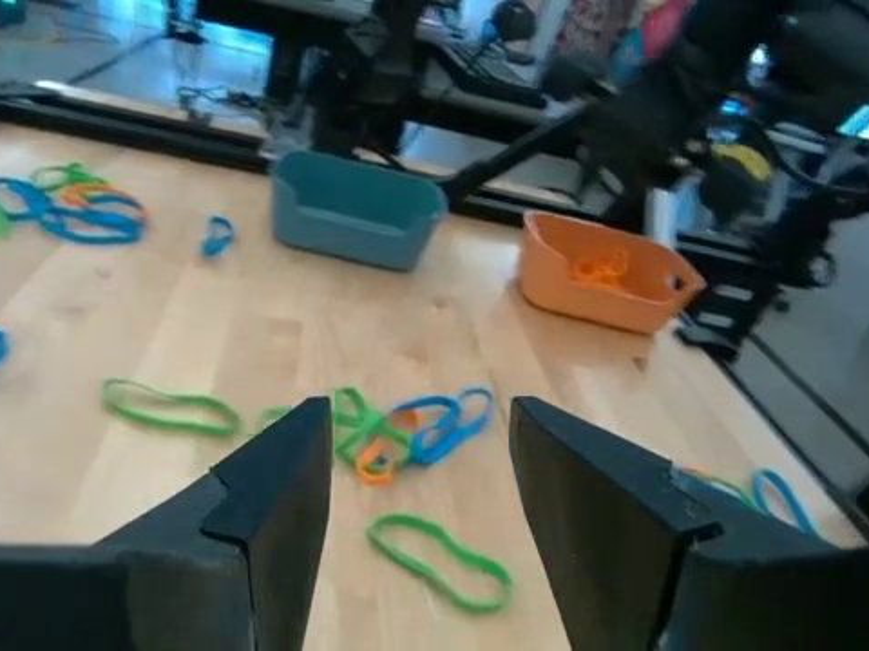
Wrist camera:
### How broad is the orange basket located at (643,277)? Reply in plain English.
Approximately 0.155 m.

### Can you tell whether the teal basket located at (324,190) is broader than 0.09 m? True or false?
True

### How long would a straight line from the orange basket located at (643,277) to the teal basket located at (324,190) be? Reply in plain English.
0.328 m

